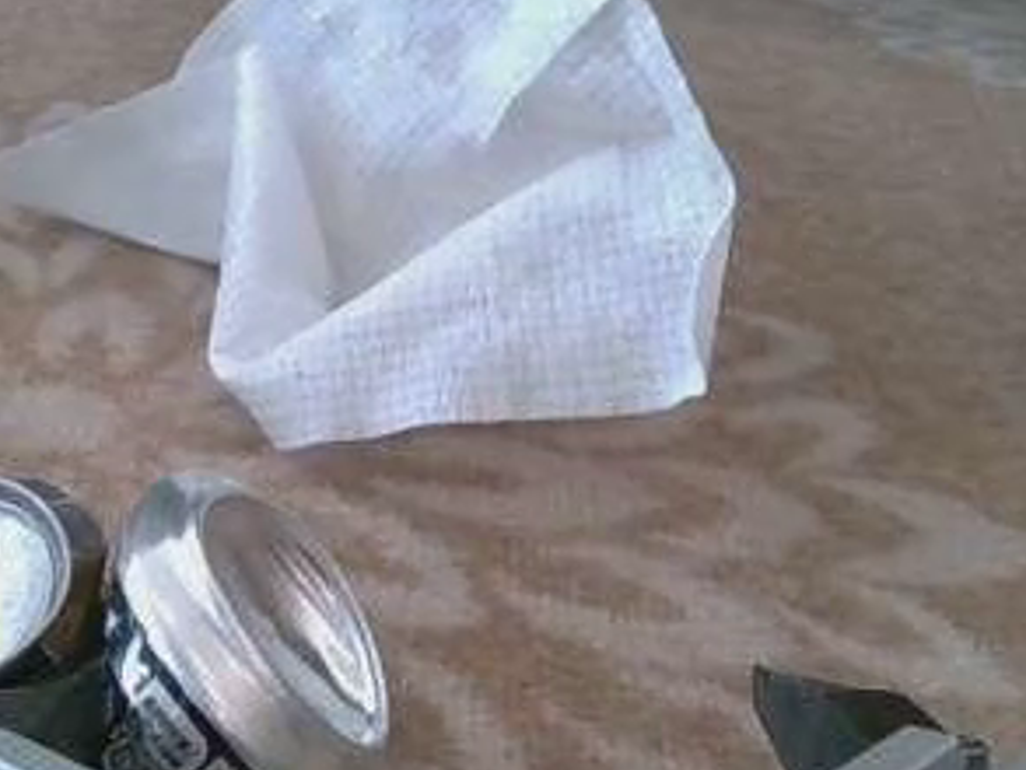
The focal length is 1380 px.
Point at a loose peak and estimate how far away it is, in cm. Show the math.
Position in the image: (435, 145)
Endpoints: (219, 377), (661, 32)
Size in pixels = √((661 - 219)² + (377 - 32)²) = 561 px
Physical size ≈ 12.9 cm
Depth = focal length · physical size / size in pixels = 1380 · 12.9 / 561 = 31.7 cm
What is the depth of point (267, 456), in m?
0.32
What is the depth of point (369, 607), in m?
0.27
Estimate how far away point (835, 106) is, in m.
0.62
